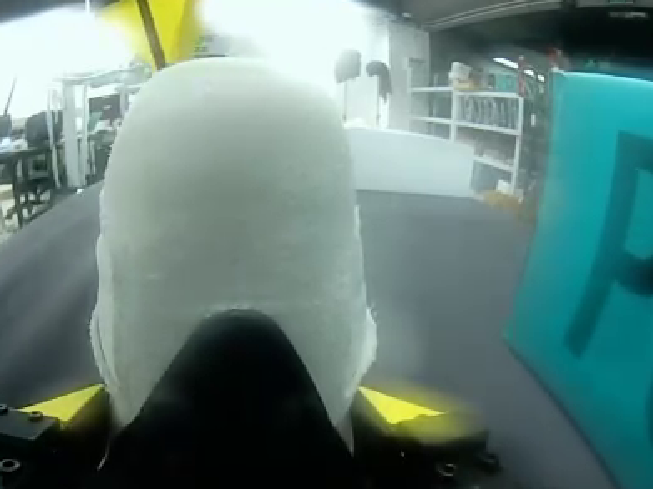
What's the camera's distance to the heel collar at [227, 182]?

The depth is 6.8 cm.

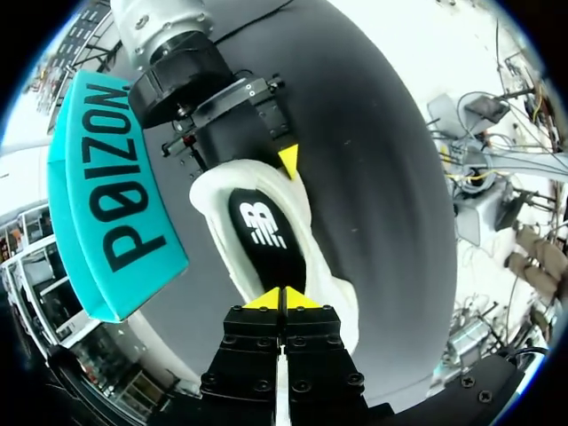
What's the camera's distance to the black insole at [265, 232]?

The depth is 19.2 cm.

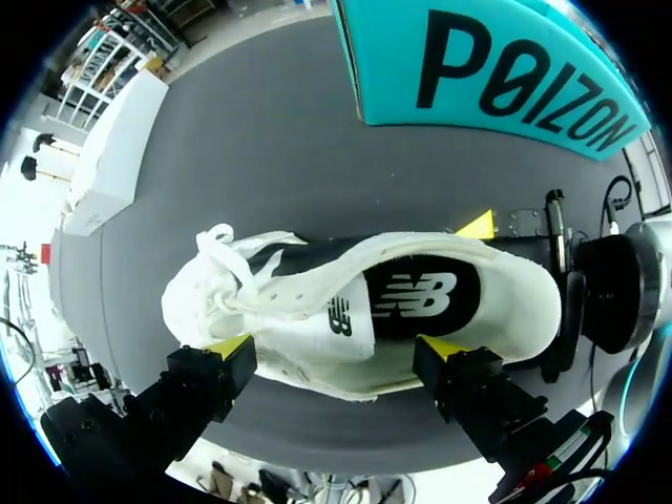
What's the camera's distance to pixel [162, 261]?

The depth is 22.9 cm.

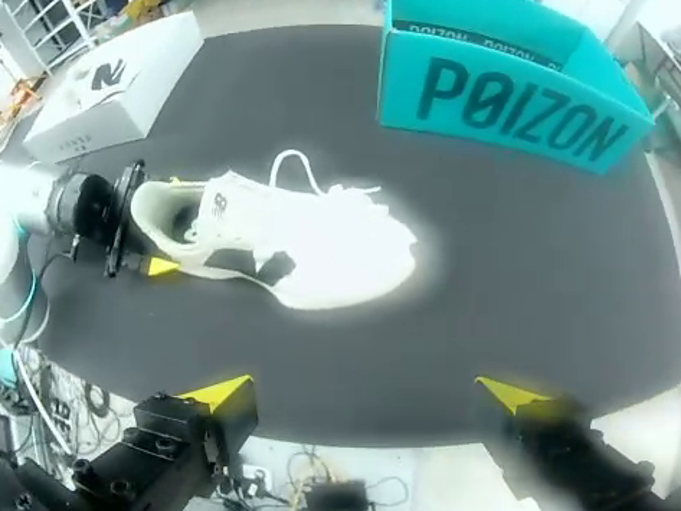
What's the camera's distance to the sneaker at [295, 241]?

The depth is 26.3 cm.

